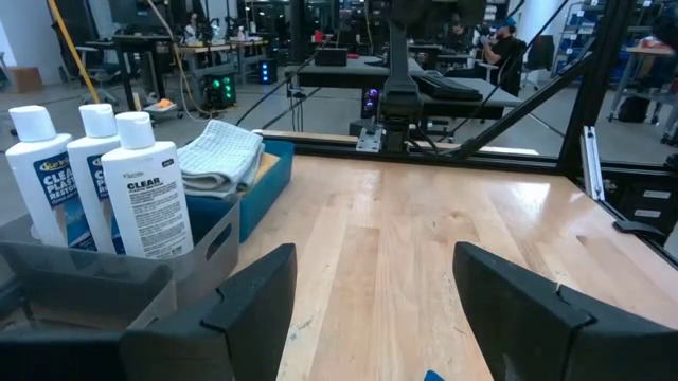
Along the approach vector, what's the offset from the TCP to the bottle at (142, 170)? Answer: Around 202 millimeters forward.
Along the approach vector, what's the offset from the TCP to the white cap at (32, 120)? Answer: Around 222 millimeters forward.
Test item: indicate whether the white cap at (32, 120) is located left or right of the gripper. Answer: Confirmed: left.
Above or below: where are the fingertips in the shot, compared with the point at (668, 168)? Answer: The fingertips appear below the point at (668, 168) in the shot.
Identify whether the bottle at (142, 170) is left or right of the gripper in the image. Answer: Left for the bottle at (142, 170).
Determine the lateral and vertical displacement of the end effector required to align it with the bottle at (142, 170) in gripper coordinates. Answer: Go 193 millimeters left and 31 millimeters down.
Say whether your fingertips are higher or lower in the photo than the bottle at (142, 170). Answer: In the photo, the fingertips appear lower than the bottle at (142, 170).
